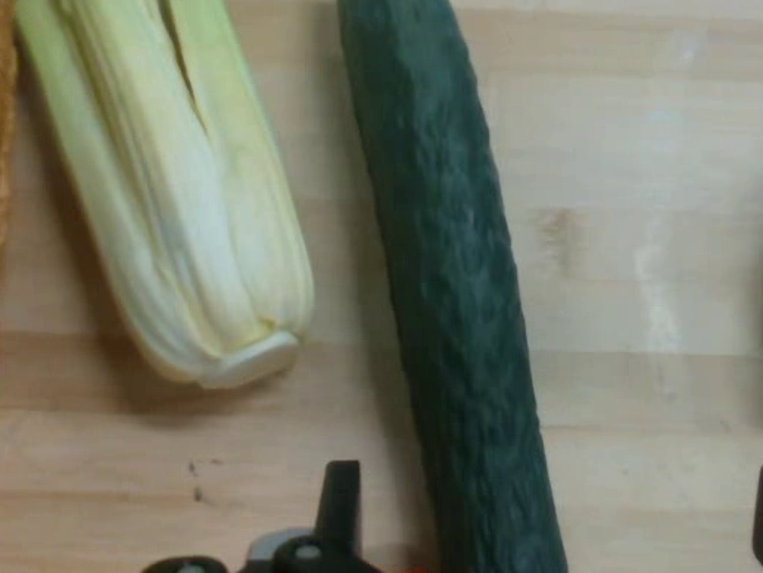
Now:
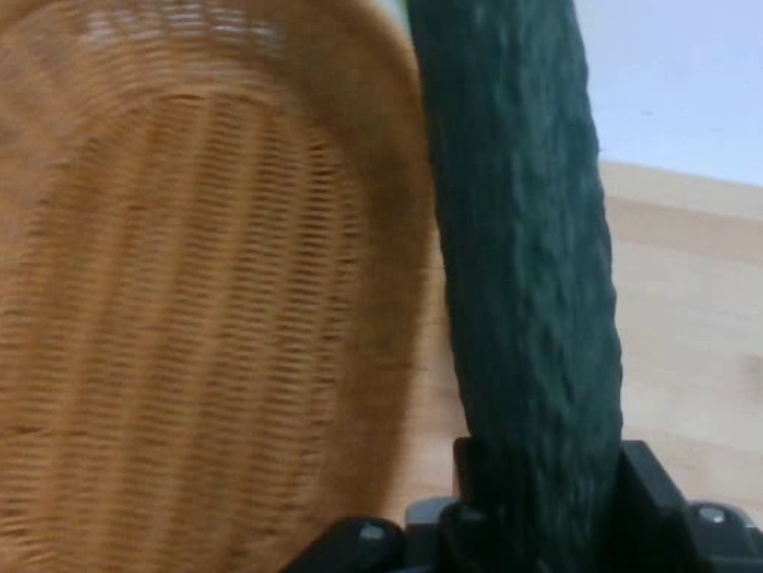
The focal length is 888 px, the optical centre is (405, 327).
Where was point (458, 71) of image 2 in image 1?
moved
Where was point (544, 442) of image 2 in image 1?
moved
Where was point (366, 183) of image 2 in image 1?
out of view
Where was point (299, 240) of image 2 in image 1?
out of view
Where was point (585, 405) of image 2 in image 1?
moved
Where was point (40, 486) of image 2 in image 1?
out of view
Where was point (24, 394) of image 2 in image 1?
out of view
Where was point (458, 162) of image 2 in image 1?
moved
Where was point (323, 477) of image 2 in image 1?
out of view
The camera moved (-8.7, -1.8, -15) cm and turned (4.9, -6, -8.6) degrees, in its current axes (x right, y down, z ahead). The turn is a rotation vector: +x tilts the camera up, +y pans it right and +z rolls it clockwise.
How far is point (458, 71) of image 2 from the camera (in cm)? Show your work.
Same point in image 1: it moved, so can't triangulate
Depth ≈ 14.9 cm
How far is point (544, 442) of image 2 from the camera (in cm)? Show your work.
Same point in image 1: it moved, so can't triangulate
Depth ≈ 15.2 cm
